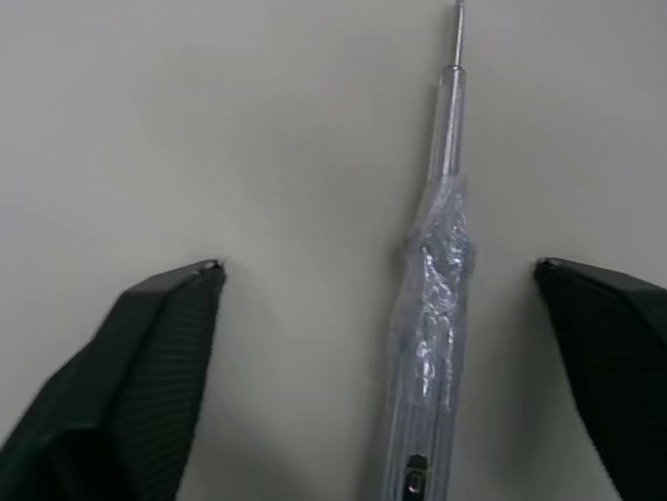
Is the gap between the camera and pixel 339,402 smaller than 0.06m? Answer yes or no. No.
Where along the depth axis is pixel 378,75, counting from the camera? 0.114m.
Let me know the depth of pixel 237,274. 0.106m.
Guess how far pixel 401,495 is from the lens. 0.083m.
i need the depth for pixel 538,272 0.101m.
